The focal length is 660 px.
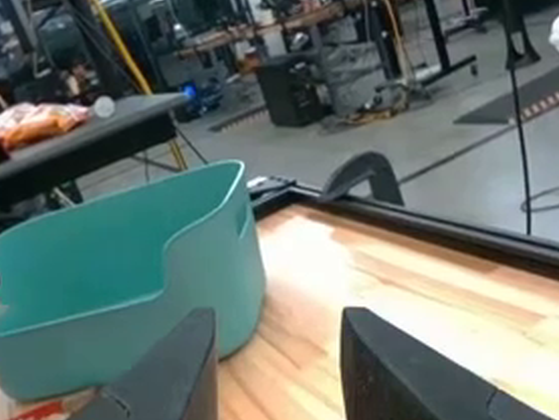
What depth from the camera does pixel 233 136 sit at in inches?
203.39

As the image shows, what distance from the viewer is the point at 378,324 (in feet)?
0.33

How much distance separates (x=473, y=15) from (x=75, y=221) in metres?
5.67

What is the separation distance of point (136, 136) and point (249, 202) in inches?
22.50

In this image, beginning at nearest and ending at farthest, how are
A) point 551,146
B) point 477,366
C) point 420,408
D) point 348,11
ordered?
point 420,408 < point 477,366 < point 551,146 < point 348,11

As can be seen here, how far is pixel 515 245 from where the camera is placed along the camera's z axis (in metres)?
0.52

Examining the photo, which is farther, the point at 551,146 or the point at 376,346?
the point at 551,146

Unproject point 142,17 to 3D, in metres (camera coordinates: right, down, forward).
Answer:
(-1.090, -1.521, 5.121)

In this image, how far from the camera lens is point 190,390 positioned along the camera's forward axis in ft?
0.24

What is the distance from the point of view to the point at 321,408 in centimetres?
42.7

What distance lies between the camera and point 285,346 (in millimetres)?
514

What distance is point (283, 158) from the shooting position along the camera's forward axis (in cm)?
425.8

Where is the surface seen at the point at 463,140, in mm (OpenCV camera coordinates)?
(946, -361, 3507)

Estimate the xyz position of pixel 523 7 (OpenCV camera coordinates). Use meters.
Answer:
(1.909, -1.596, 5.342)

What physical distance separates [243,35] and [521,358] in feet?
15.44

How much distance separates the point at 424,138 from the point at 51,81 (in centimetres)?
282.8

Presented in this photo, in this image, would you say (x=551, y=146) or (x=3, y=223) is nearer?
(x=3, y=223)

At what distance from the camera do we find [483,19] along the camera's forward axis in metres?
5.71

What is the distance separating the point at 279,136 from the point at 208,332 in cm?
481.4

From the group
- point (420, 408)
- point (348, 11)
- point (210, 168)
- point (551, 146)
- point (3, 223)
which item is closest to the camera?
point (420, 408)

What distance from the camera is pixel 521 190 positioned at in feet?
8.81

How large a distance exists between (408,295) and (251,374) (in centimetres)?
14.0

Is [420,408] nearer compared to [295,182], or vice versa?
[420,408]
